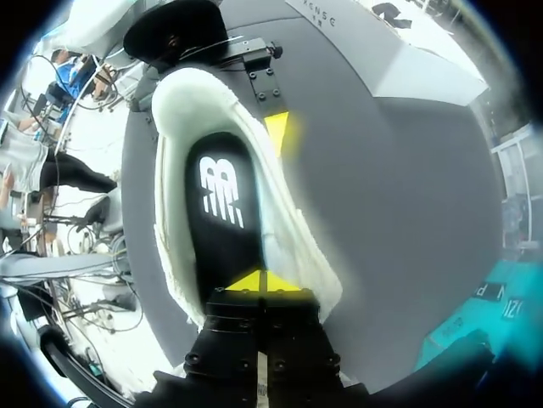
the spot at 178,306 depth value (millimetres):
174
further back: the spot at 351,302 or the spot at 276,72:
spot at 276,72
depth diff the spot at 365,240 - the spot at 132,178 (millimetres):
-46
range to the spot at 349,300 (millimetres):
150
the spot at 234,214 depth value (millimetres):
125
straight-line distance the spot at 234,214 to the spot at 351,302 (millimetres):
146
